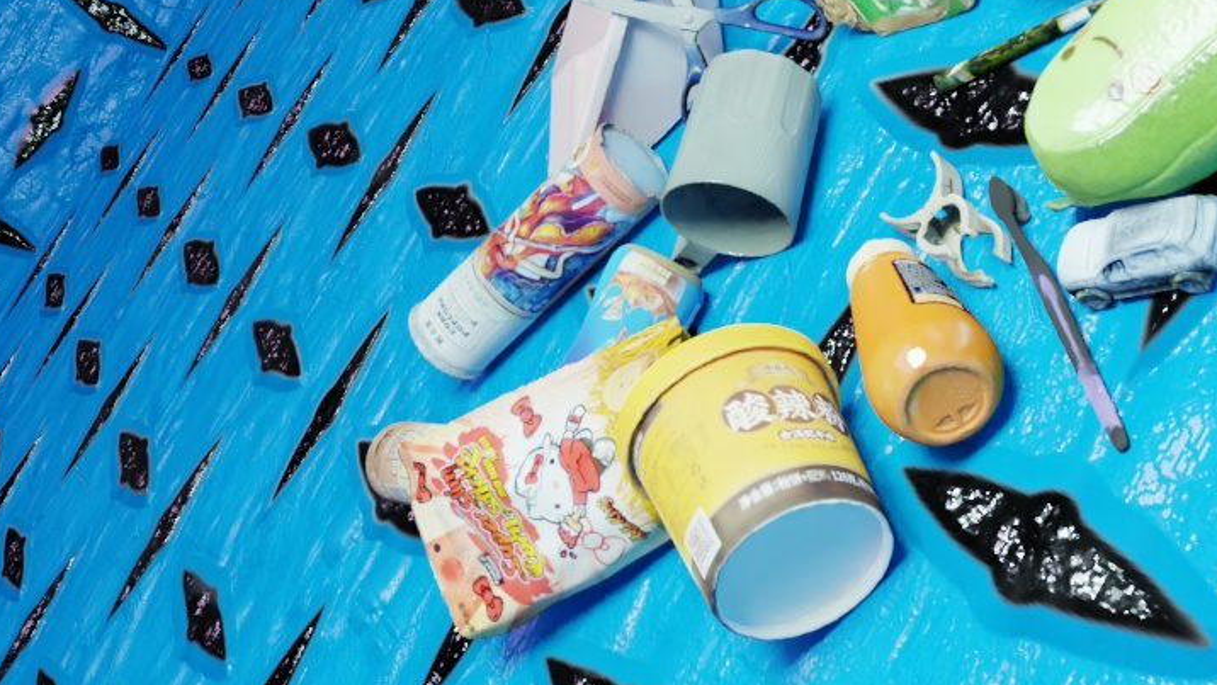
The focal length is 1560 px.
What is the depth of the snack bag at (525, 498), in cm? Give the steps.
Edge pixels: (401, 466), (684, 334)
Actual size across the line of sight ≈ 17.9 cm
Apparent size = √((684 - 401)² + (466 - 334)²) = 312 px
Depth = focal length · actual size / apparent size = 1560 · 17.9 / 312 = 89.5 cm
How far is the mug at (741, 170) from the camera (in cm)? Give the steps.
Edge pixels: (751, 48), (701, 266)
Actual size across the line of sight ≈ 14.0 cm
Apparent size = √((751 - 701)² + (266 - 48)²) = 224 px
Depth = focal length · actual size / apparent size = 1560 · 14.0 / 224 = 97.5 cm
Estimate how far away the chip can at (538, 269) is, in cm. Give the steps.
Edge pixels: (427, 360), (649, 146)
Actual size across the line of sight ≈ 22.2 cm
Apparent size = √((649 - 427)² + (360 - 146)²) = 308 px
Depth = focal length · actual size / apparent size = 1560 · 22.2 / 308 = 112.4 cm
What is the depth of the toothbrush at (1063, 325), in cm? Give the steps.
Edge pixels: (994, 176), (1129, 446)
Actual size across the line of sight ≈ 14.5 cm
Apparent size = √((1129 - 994)² + (446 - 176)²) = 302 px
Depth = focal length · actual size / apparent size = 1560 · 14.5 / 302 = 74.9 cm
